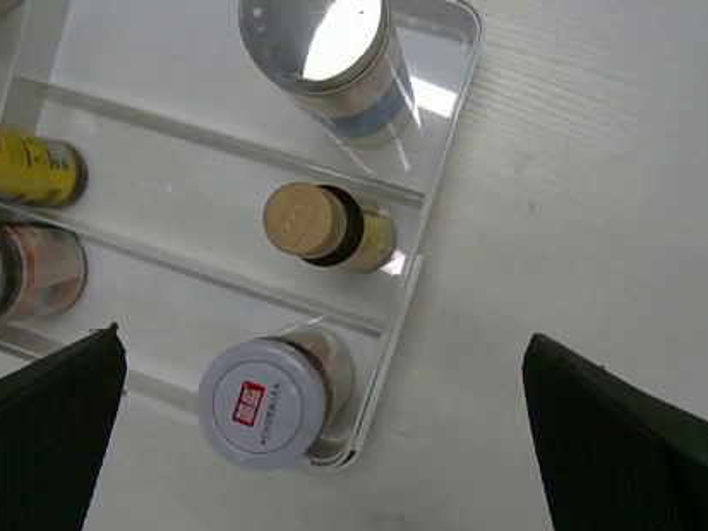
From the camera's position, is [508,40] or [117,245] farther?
[117,245]

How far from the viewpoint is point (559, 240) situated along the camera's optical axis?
39.6 cm

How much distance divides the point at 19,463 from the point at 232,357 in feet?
0.715

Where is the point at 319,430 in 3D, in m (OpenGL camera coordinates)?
(-0.016, -0.078, -0.316)

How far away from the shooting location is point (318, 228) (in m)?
0.255

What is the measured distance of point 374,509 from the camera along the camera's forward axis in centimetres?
41.8

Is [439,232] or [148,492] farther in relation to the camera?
[148,492]

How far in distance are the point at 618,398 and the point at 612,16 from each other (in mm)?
346

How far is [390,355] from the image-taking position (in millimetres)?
372

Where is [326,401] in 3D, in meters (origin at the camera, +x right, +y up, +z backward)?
(-0.013, -0.066, -0.327)

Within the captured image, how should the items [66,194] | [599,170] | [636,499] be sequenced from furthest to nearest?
[66,194] → [599,170] → [636,499]

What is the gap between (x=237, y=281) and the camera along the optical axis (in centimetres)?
41.4

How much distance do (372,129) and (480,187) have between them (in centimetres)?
8.8

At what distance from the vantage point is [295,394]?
31.5 centimetres

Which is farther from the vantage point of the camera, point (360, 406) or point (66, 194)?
point (66, 194)

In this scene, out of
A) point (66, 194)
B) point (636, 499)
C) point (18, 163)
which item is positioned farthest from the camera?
point (66, 194)

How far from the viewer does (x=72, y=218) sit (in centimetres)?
43.7

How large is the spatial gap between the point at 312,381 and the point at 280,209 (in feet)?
0.318

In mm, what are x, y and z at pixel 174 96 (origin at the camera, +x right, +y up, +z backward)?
(-114, 107, -425)

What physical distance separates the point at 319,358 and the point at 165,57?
0.222 m

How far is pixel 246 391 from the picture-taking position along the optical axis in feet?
1.044

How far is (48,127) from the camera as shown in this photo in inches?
17.25

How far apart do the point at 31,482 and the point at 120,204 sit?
1.138 ft
